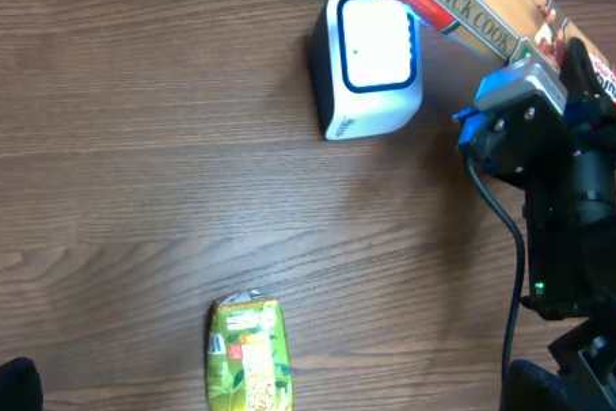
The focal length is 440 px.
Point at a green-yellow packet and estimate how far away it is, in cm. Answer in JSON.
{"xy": [250, 383], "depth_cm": 37.0}
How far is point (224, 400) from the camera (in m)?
0.374
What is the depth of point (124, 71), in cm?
42.7
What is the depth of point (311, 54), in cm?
45.4
